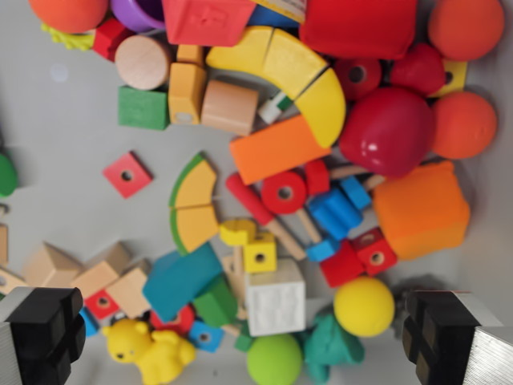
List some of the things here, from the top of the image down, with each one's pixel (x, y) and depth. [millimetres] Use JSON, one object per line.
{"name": "red square block", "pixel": [201, 22], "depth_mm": 310}
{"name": "orange ball", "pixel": [460, 30], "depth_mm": 342}
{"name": "red square block", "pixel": [110, 34], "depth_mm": 339}
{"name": "yellow curved block", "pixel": [322, 105], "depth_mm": 349}
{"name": "green rectangular block", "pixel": [144, 109], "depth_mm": 363}
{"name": "orange ball", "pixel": [466, 123], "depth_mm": 359}
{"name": "orange rectangular block", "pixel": [285, 145], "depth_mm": 389}
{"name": "red square block", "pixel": [127, 175], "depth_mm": 412}
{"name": "orange rectangular block", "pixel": [426, 211], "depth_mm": 389}
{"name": "red square block", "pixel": [371, 248], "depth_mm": 416}
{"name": "red square block", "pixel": [345, 266], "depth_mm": 421}
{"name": "orange rectangular block", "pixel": [107, 267], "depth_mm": 399}
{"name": "orange rectangular block", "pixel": [126, 292], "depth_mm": 433}
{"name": "white textured block", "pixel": [276, 301], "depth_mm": 404}
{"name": "red square block", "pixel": [101, 305], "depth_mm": 450}
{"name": "green rectangular block", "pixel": [216, 305], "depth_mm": 425}
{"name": "yellow ball", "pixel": [364, 306], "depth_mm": 412}
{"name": "yellow animal figurine", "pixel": [160, 357], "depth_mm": 442}
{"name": "lime green ball", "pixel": [277, 359], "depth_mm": 435}

